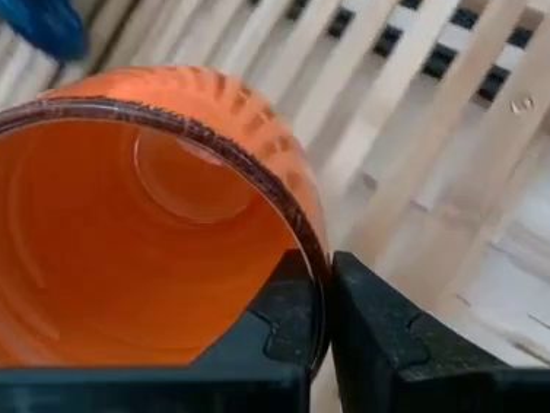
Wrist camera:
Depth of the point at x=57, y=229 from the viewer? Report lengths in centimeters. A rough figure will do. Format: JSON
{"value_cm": 14}
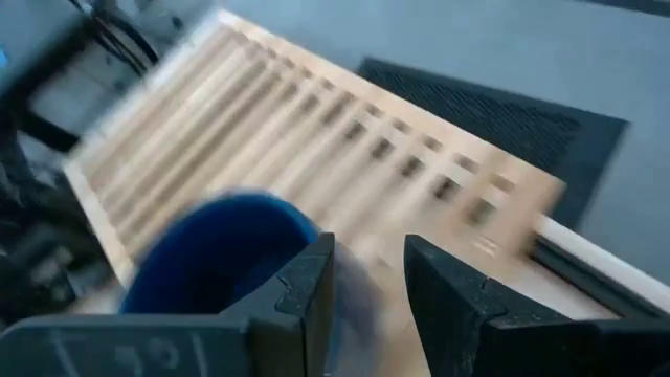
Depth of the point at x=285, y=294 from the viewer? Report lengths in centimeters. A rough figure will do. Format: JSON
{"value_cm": 7}
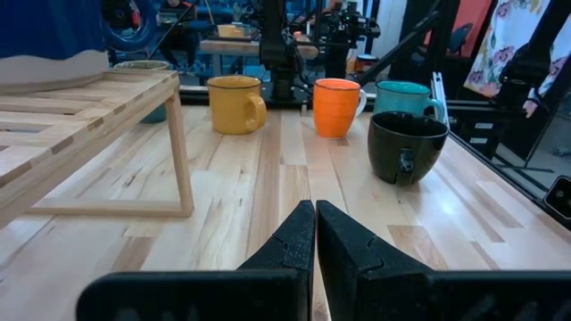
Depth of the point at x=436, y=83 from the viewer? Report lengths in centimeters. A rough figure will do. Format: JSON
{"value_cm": 67}
